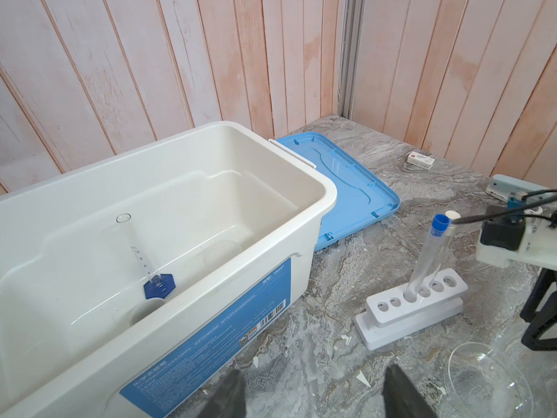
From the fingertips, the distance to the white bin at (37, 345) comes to 0.348 m.
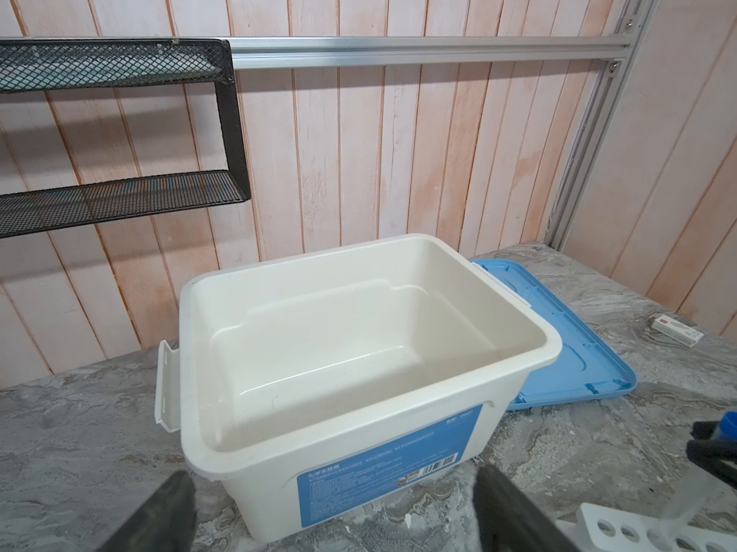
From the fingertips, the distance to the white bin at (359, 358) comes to 0.429 m.
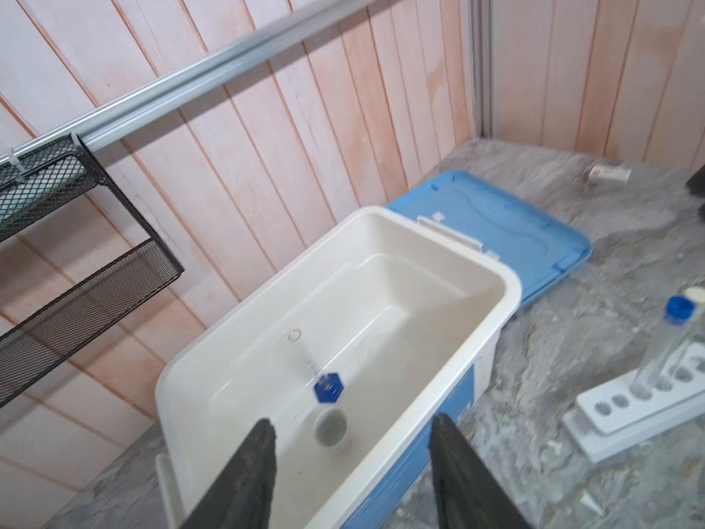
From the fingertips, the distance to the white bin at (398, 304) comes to 0.437 m.
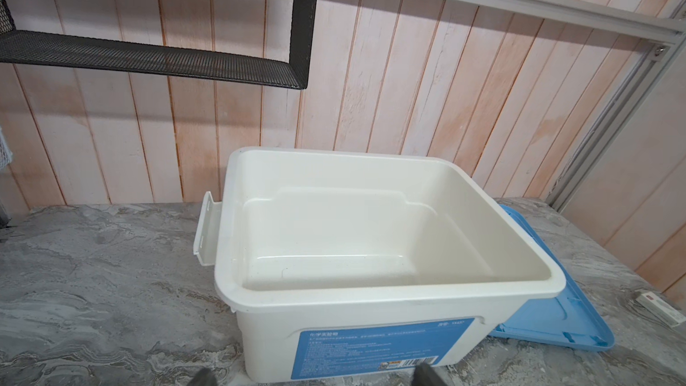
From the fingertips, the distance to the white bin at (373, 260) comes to 0.422 m.
